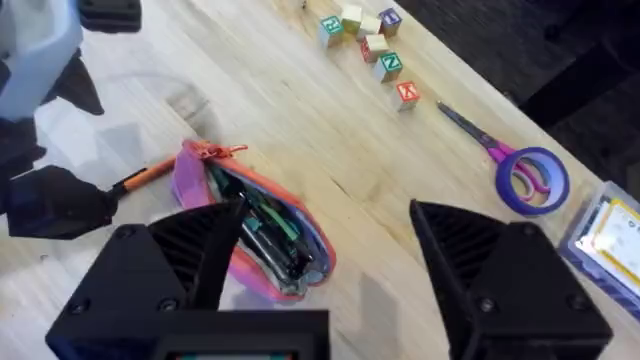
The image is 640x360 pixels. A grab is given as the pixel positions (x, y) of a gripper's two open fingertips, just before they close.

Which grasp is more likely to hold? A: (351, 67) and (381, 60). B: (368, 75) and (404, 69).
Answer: B

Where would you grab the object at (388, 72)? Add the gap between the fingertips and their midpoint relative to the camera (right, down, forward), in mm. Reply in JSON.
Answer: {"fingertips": [[366, 74], [404, 67]], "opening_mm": 66, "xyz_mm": [95, -161, 568]}

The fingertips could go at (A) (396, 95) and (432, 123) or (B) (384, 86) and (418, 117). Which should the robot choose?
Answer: B

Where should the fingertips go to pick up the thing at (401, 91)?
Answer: [[383, 87], [420, 115]]

